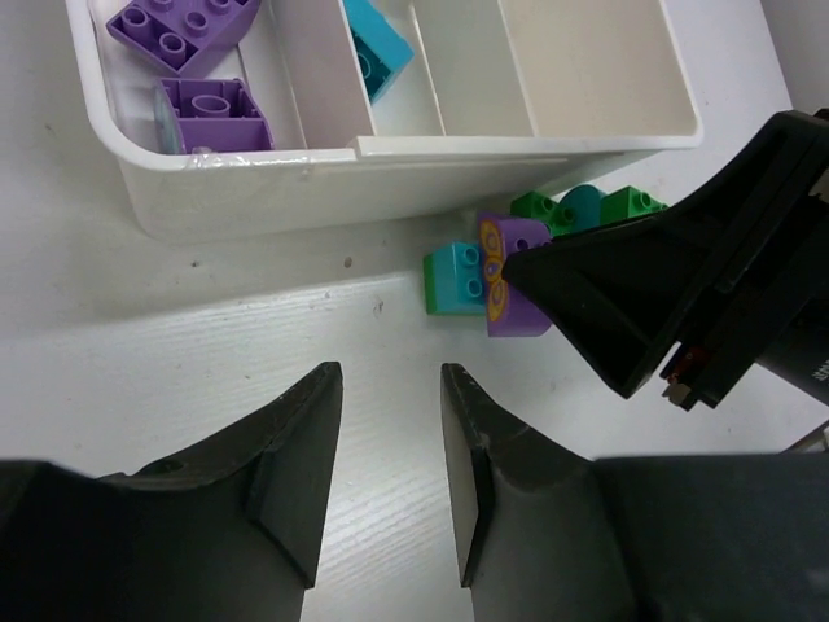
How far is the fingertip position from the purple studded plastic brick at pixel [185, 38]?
7 inches
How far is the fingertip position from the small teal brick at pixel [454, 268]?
4 inches
